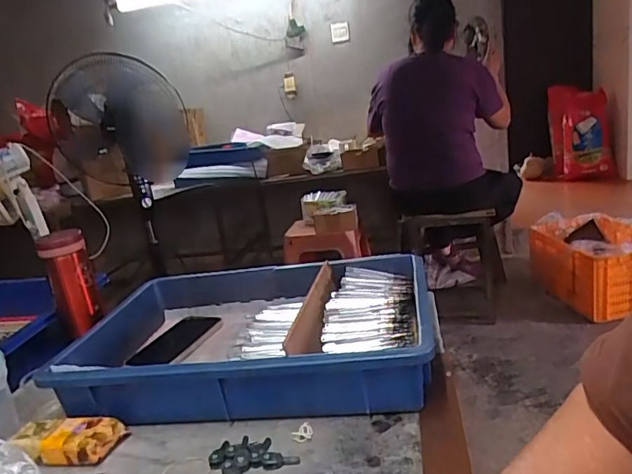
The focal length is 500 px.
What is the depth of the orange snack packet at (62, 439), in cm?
52.9
